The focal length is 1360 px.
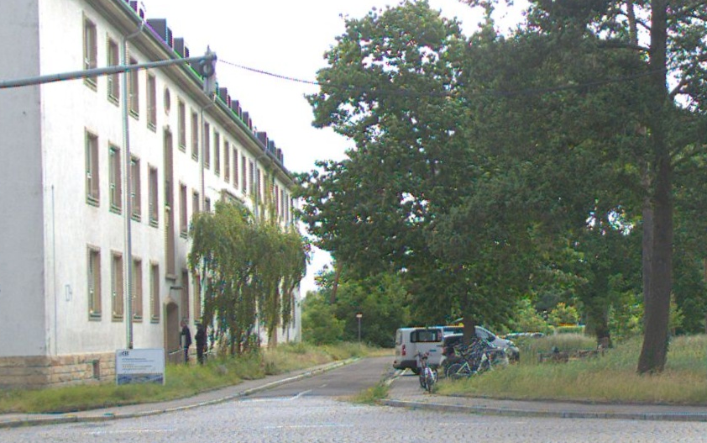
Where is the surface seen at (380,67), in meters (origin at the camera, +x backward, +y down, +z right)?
(-47.15, -5.00, 0.97)

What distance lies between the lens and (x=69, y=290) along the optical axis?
134 ft

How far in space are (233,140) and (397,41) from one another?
26983mm

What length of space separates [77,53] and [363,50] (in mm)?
10975

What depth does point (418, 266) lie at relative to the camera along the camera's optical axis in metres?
47.1

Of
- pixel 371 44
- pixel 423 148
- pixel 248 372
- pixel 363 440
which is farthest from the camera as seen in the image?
pixel 248 372

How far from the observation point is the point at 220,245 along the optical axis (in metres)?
56.8

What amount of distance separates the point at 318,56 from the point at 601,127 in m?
18.7

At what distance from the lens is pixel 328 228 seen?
47178 mm

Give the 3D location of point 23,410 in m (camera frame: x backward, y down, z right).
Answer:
(-30.27, 3.93, -7.12)

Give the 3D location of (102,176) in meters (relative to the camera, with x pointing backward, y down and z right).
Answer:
(-45.24, -1.36, -8.04)

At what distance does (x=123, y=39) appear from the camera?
48788 millimetres

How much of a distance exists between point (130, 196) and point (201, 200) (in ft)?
47.1

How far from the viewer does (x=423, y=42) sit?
48508mm

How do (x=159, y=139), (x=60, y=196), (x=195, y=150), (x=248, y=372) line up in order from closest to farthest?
(x=60, y=196) < (x=248, y=372) < (x=159, y=139) < (x=195, y=150)

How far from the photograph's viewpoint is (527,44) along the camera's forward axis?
3086 centimetres

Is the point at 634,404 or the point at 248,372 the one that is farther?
the point at 248,372

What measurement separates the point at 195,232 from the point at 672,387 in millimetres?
32729

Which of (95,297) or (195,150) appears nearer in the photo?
(95,297)

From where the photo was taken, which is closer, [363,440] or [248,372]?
[363,440]

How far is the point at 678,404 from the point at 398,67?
2317 cm

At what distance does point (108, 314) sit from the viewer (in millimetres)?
45302

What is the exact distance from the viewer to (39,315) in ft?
127
